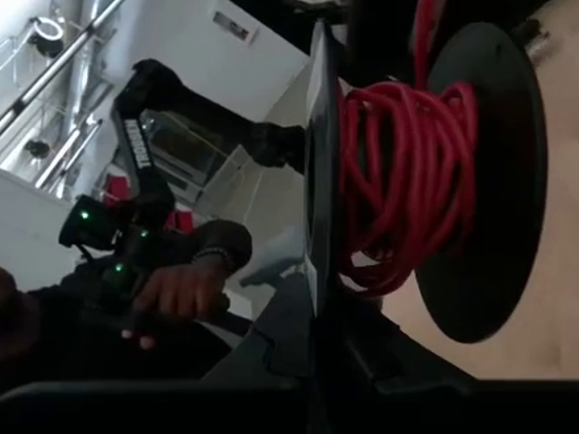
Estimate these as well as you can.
Question: Please compare the spot at pixel (404, 174) and the spot at pixel (201, 52) and say which is nearer to the camera.
Answer: the spot at pixel (404, 174)

Question: depth from camera for the spot at pixel (288, 9)
Roughly is fine.
Answer: 24 inches

Question: Give me the depth of the spot at pixel (441, 182). Roughly is fine.
Answer: 4 inches

Question: Find the distance between the spot at pixel (108, 156) and the camera. Roughly is fine.
Answer: 209 inches

Question: Compute the norm of the vector from the spot at pixel (288, 9) to the spot at pixel (108, 156). Roughly is fine.
Answer: 207 inches

Question: When you look at this photo, can you tell me which of the two, the spot at pixel (143, 49) or the spot at pixel (545, 331), is positioned farther away from the camera that took it?
Answer: the spot at pixel (143, 49)

Question: The spot at pixel (201, 52) to the spot at pixel (143, 49), how far? Roughly is fine.
Answer: 27 inches

Question: Calculate the distance from the spot at pixel (545, 331) to the spot at pixel (404, 174). Roughly is fine.
Answer: 11 inches

